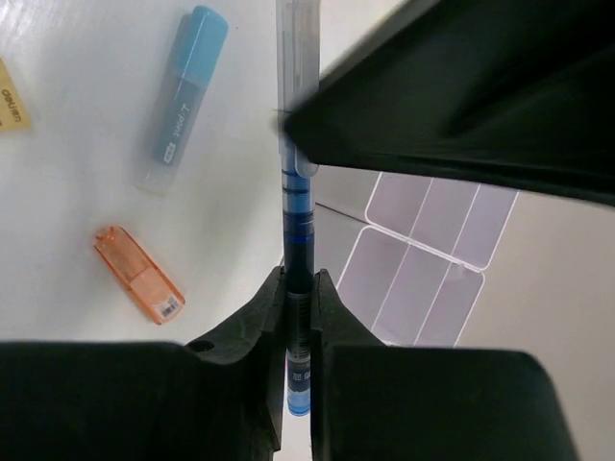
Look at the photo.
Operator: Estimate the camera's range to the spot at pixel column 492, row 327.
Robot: 0.519 meters
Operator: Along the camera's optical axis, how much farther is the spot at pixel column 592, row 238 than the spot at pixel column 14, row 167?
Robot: 0.273 meters
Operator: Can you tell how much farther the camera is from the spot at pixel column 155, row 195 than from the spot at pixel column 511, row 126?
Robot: 0.174 meters
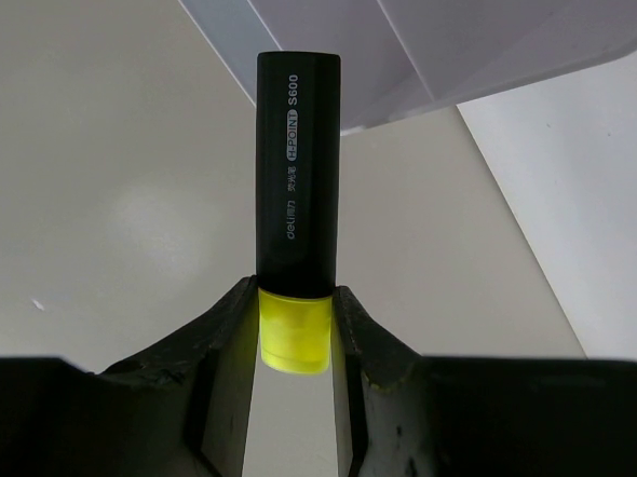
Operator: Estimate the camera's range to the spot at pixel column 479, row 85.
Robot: 0.101 meters
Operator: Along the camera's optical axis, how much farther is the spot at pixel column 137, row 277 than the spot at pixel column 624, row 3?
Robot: 0.310 meters
